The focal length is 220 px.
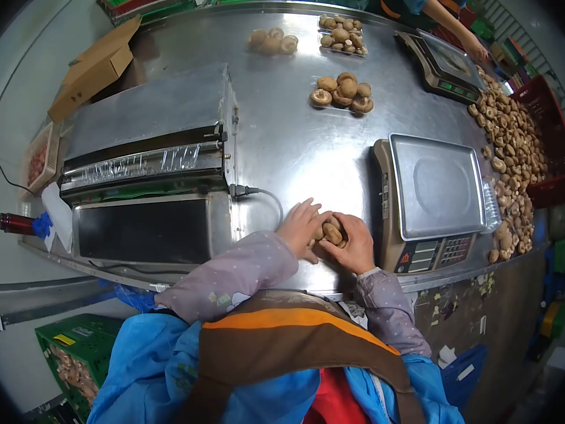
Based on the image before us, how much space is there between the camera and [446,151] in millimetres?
437

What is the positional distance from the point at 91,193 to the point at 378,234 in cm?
71.8

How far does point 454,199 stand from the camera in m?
0.425

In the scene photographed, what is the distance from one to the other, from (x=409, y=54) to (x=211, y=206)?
0.926m

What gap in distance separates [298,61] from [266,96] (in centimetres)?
18.1

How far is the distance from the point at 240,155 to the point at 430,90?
0.742 meters

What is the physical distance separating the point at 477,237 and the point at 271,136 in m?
0.756

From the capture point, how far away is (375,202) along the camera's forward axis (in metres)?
0.511

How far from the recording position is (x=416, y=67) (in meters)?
0.586

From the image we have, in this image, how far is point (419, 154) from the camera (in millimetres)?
435

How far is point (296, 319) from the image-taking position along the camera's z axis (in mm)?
222

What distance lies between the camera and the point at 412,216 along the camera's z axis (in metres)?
0.415

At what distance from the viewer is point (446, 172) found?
0.432 meters

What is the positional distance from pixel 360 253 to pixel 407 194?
172mm

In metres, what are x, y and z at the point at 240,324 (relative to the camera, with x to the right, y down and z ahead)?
(-0.045, 0.122, 0.211)

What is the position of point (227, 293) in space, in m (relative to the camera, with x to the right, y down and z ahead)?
(-0.075, 0.112, 0.277)

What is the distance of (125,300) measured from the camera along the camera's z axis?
894mm

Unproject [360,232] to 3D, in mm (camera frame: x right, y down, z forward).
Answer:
(159, 42, 422)
